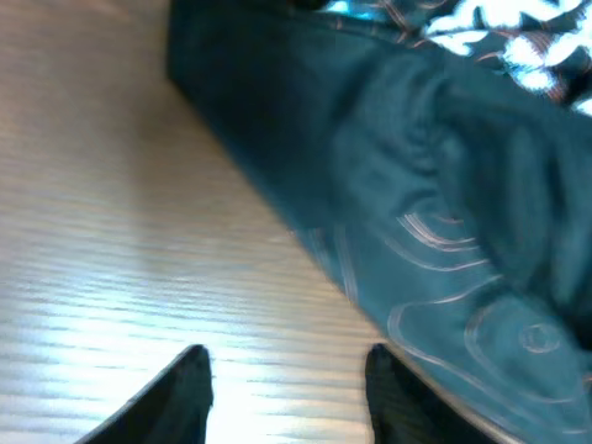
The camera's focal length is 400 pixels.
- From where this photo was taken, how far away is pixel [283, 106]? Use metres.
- Estimated at 0.178 m.
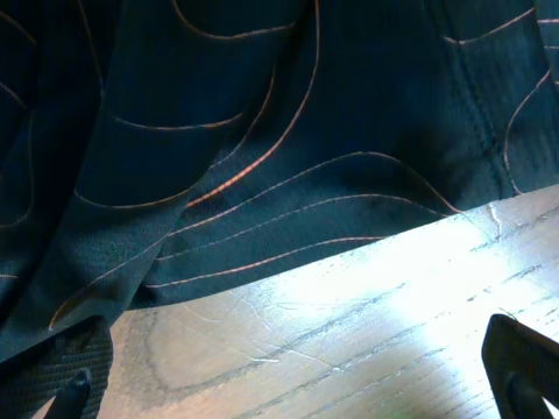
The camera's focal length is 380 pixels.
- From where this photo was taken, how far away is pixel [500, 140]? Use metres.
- Estimated at 0.088 m.
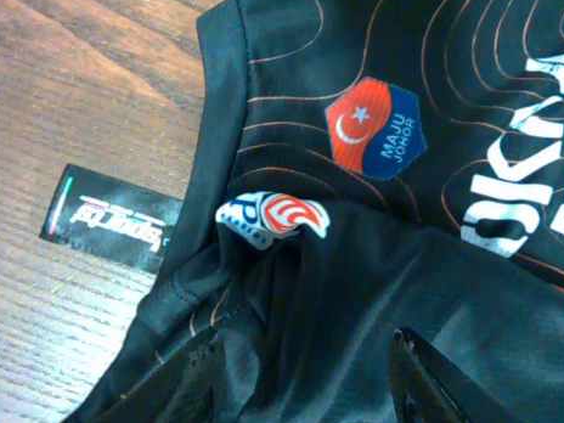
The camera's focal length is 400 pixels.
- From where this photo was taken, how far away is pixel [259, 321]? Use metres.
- Estimated at 0.134 m.
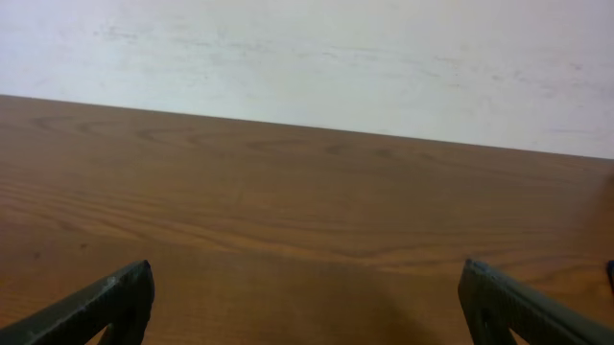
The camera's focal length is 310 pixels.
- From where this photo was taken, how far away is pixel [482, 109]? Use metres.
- Estimated at 0.568 m.
